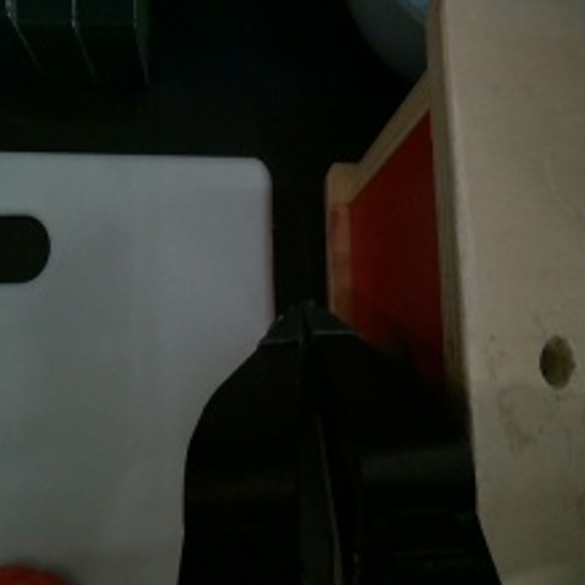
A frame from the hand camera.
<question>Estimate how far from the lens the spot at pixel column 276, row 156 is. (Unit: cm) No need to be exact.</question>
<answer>21 cm</answer>
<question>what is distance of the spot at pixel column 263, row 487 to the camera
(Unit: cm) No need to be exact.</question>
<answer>7 cm</answer>
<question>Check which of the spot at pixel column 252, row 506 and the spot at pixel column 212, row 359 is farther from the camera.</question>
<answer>The spot at pixel column 212, row 359</answer>
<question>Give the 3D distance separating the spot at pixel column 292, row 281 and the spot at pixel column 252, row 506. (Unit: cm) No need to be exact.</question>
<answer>13 cm</answer>
